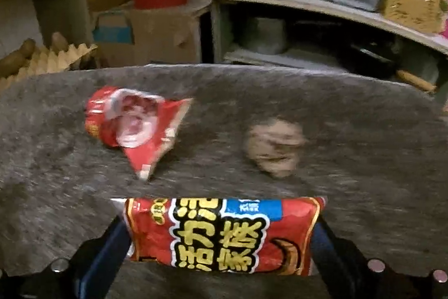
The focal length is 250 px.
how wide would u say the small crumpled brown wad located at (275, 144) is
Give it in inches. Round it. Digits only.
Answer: 2
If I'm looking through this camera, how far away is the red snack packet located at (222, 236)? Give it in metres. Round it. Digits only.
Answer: 0.10
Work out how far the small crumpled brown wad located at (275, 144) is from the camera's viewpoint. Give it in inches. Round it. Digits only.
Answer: 7
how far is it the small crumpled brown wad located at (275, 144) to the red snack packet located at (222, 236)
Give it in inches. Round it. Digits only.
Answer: 4
